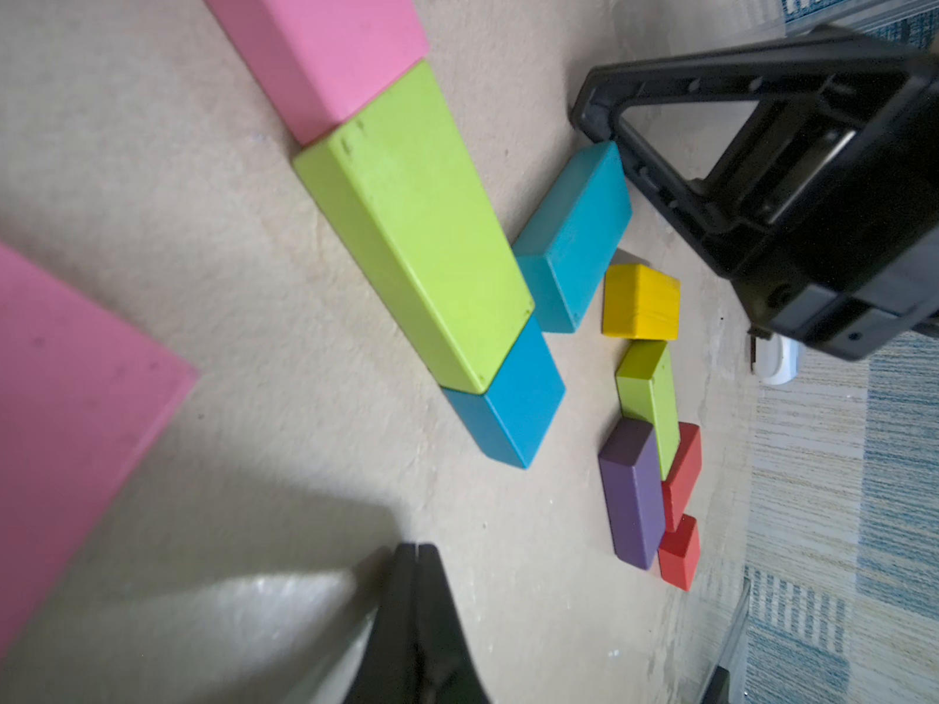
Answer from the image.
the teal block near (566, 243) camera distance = 113 mm
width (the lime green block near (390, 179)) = 32 mm
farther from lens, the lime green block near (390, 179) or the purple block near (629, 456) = the purple block
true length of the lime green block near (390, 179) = 57 mm
